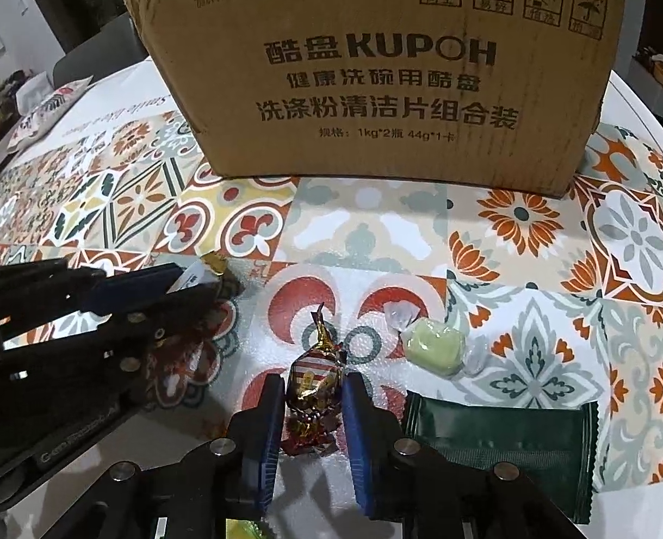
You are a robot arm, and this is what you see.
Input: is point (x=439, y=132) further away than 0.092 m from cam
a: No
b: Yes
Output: b
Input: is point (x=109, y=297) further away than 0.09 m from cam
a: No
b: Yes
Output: b
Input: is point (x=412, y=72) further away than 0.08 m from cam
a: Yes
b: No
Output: a
